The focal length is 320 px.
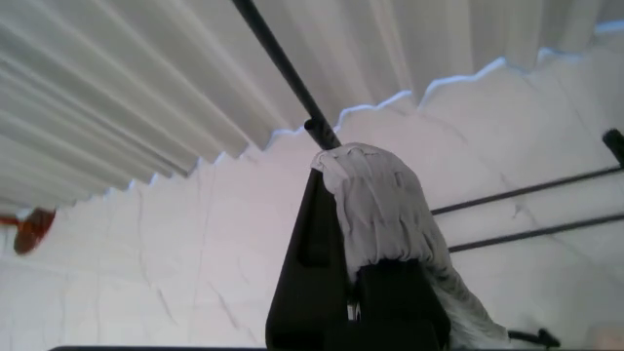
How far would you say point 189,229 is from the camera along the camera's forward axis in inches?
63.92

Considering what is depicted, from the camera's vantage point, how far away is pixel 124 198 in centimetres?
198.6

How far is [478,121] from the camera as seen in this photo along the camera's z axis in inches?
48.07

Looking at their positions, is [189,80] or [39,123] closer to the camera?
[189,80]

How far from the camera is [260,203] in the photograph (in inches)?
59.10

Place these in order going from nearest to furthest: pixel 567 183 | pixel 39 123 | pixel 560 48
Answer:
pixel 567 183 < pixel 560 48 < pixel 39 123

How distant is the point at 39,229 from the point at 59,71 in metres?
1.50

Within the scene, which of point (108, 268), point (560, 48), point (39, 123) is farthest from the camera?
point (108, 268)

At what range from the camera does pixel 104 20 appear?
1.07 meters

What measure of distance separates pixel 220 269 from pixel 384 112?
1034 mm

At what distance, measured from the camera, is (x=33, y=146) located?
5.157ft

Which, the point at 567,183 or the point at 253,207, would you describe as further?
the point at 253,207

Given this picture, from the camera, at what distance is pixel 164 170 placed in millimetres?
1794

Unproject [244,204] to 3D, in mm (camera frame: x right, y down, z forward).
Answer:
(-326, 133, 1542)

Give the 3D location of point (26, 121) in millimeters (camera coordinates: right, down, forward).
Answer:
(-1308, -258, 1426)

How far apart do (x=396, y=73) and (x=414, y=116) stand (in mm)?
200

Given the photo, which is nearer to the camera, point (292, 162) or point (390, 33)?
point (390, 33)

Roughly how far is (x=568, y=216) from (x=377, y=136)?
0.72 metres

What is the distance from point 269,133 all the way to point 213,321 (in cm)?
92.1

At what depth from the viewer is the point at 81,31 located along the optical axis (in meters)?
1.09

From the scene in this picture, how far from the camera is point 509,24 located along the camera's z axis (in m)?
1.11

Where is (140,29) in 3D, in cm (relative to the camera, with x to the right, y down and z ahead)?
(-59.7, -51.8, 109.0)

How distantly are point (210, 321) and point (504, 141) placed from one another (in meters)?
1.37
